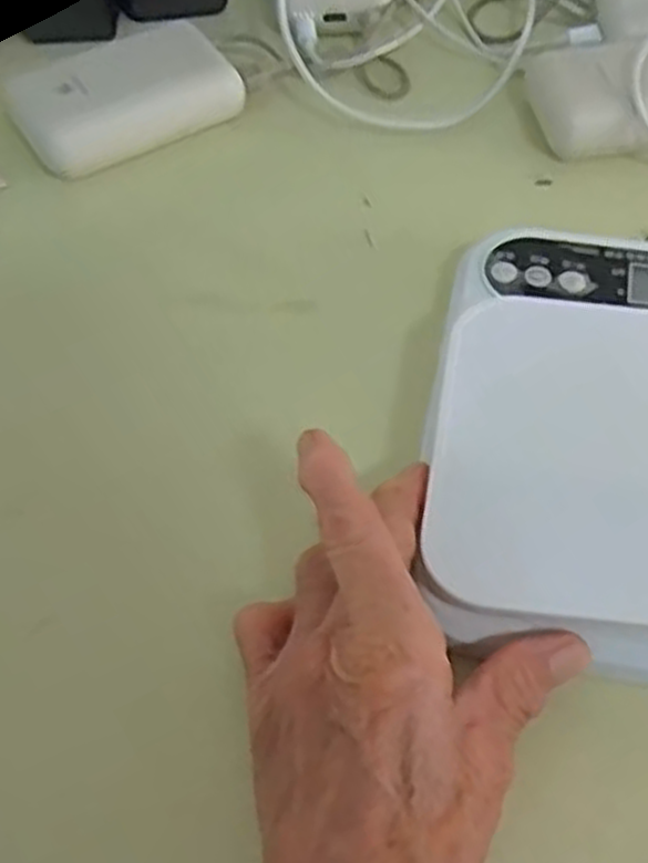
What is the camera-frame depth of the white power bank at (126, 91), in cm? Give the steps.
Opposite edges: (24, 138), (227, 59)
Real span across the line of sight ≈ 10.4 cm
Apparent span = sqrt((227 - 24)^2 + (138 - 59)^2) = 218 px
Focal length ≈ 880 px
Depth = focal length * real span / apparent span = 880 * 10.4 / 218 = 42.0 cm
